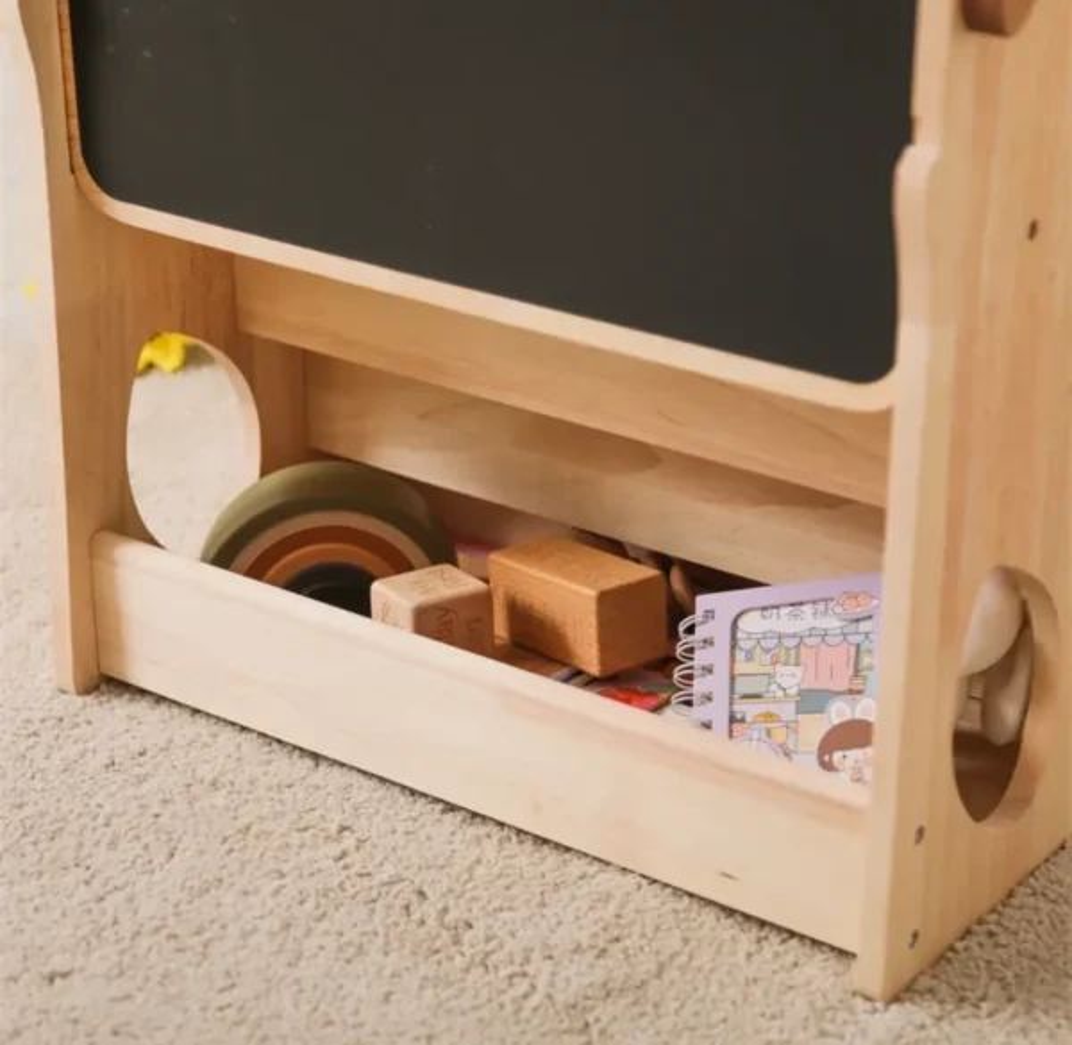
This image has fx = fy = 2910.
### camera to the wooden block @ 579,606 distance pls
The depth is 148 centimetres.

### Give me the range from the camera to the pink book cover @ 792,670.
138 centimetres, roughly.

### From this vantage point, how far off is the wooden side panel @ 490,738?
The wooden side panel @ 490,738 sits about 137 centimetres away.

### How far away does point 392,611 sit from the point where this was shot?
Maybe 145 centimetres.

